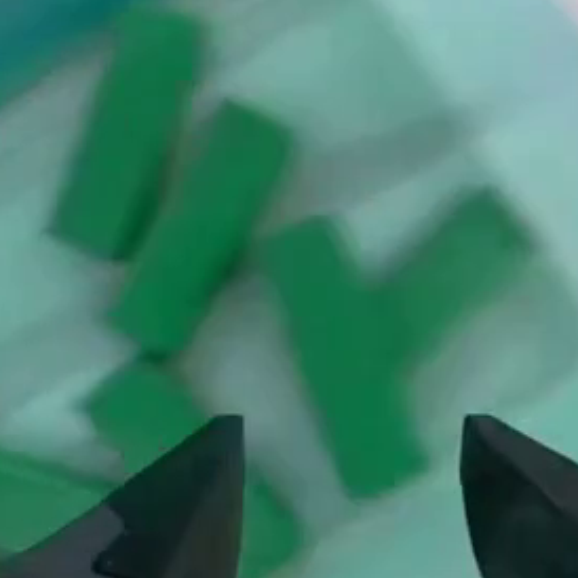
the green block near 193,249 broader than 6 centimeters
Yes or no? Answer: no
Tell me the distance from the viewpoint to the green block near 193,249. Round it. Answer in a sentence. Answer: The green block near 193,249 lies at roughly 19 centimeters from the camera.
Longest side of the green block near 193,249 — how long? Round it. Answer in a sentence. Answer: The physical length of the green block near 193,249 comes to roughly 7 centimeters.
